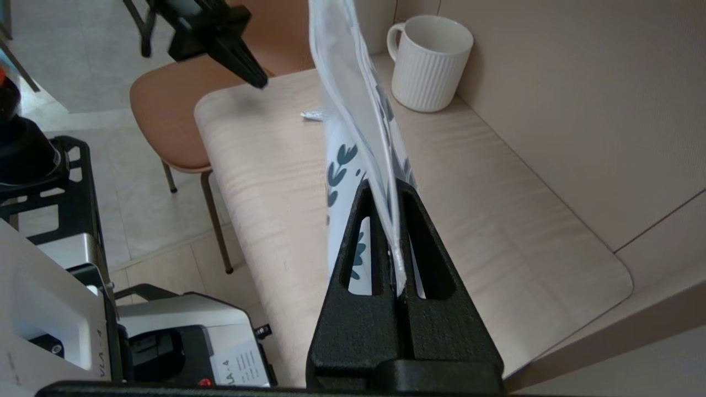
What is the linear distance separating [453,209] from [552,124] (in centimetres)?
15.3

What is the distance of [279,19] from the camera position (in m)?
0.771

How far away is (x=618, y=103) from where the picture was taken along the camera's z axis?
0.345 metres

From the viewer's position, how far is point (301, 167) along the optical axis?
16.74 inches

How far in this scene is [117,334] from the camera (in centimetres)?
48.9

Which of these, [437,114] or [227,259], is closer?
[437,114]

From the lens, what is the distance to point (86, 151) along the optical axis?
2.028ft

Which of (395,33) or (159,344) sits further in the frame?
(159,344)

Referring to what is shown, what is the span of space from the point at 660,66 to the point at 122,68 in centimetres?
214.5

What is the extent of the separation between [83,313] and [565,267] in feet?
1.800

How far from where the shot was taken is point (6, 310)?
11.09 inches

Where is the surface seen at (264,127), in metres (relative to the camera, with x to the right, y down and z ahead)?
(-0.120, -0.093, 0.461)

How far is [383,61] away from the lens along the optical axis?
0.571 meters

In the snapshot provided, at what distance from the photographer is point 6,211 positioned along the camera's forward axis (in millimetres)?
532

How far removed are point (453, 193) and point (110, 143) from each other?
5.202ft

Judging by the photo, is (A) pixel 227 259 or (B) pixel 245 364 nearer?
(B) pixel 245 364

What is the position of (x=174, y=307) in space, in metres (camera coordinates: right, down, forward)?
(-0.426, 0.252, 0.825)
